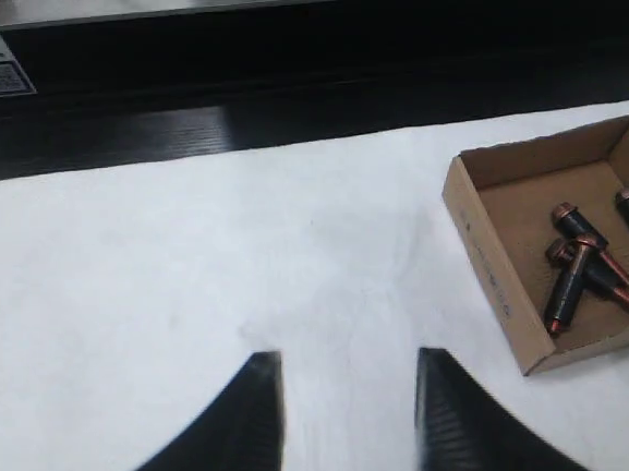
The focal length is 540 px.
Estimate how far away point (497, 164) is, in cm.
41.0
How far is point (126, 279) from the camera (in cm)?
40.1
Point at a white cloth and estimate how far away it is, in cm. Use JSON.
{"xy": [143, 277], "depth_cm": 40.2}
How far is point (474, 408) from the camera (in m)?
0.089
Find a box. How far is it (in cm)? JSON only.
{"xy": [502, 191], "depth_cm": 43.5}
